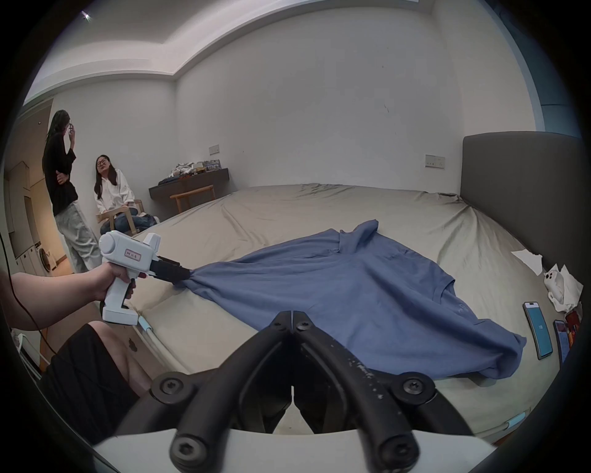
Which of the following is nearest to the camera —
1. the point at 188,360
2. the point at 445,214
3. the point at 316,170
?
the point at 188,360

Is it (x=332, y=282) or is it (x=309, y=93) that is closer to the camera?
(x=332, y=282)

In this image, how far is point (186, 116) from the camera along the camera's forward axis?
166.5 cm

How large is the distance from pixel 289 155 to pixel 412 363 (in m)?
1.603

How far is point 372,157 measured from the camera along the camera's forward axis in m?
1.208

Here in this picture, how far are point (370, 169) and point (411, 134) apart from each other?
456 mm

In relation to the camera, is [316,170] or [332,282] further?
[316,170]

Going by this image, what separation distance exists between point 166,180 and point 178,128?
0.991 m

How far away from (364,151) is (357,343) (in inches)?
54.29

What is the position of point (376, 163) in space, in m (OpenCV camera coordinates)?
(0.642, -0.578, 1.215)

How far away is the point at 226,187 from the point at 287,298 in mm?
1838

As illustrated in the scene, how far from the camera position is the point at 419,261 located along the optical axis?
0.353 m

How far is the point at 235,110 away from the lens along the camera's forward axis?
143.8cm

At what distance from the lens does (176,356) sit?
0.655ft

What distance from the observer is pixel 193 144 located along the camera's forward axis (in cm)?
182.0

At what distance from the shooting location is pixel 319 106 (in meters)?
1.175

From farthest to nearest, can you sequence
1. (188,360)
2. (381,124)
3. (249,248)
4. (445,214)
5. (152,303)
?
(381,124), (445,214), (249,248), (152,303), (188,360)

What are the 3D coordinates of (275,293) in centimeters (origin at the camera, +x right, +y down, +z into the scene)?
(-3.9, 11.0, 32.5)

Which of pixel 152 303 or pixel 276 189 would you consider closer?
pixel 152 303

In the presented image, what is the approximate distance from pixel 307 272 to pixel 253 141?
1.597m

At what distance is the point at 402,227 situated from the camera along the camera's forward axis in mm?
578

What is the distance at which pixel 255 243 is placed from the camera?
55.7 centimetres

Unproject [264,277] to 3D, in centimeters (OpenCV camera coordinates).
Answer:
(-6.9, 9.0, 37.4)
